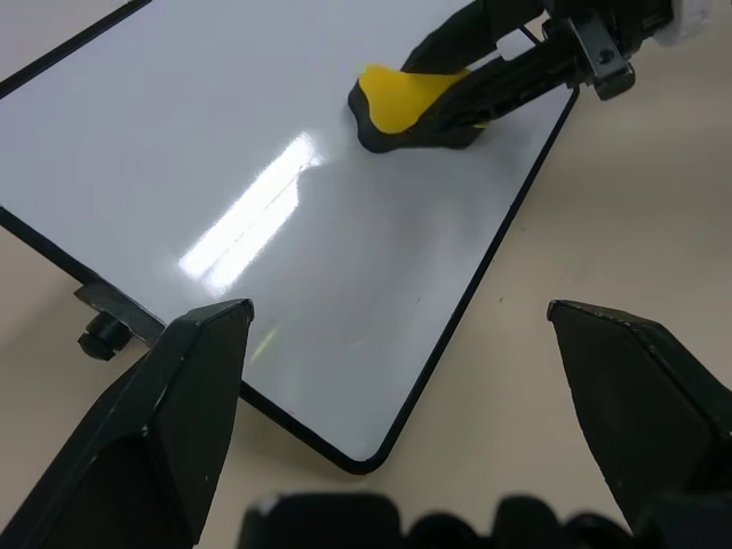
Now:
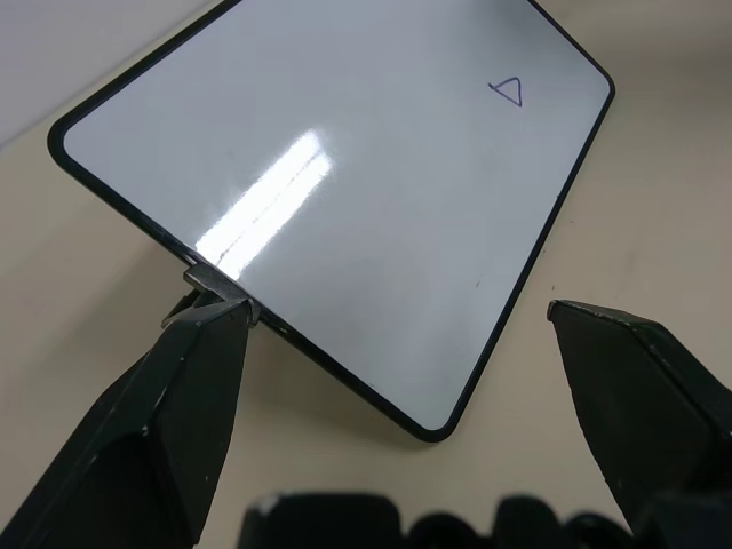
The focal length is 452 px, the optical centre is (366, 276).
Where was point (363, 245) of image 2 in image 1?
[288, 260]
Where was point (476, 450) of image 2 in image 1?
[409, 482]
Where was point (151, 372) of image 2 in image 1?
on the gripper
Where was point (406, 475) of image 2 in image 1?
hidden
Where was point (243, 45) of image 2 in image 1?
[158, 43]
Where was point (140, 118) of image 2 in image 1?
[32, 123]
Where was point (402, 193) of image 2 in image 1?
[335, 203]
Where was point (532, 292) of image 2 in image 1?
[479, 307]
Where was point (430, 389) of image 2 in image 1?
[360, 416]
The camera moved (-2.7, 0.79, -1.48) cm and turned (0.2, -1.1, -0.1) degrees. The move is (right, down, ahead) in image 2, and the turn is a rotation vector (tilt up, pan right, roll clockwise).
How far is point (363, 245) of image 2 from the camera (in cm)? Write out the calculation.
In image 1: (288, 260)
Lens distortion: small
With the camera's turn undone = (288, 260) rotated by (-0.2, 1.1, 0.1) degrees = (297, 261)
Disparity in x = 297 - 363 = -66 px
Pixels from centre = 297 - 366 = -69 px
Depth = (focal length · move right - pixels from centre · move ahead) / disparity = (452 · (-2.7) - (-69) · (-1.48)) / (-66) = (-1220.4 - 102.12) / (-66) = -1322.52 / (-66) = 20.0 cm
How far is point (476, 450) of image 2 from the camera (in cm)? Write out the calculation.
In image 1: (409, 482)
Lens distortion: small
With the camera's turn undone = (409, 482) rotated by (-0.2, 1.1, 0.1) degrees = (417, 484)
Disparity in x = 417 - 476 = -59 px
Pixels from centre = 417 - 366 = 51 px
Depth = (focal length · move right - pixels from centre · move ahead) / disparity = (452 · (-2.7) - 51 · (-1.48)) / (-59) = (-1220.4 - (-75.48)) / (-59) = -1144.92 / (-59) = 19.4 cm
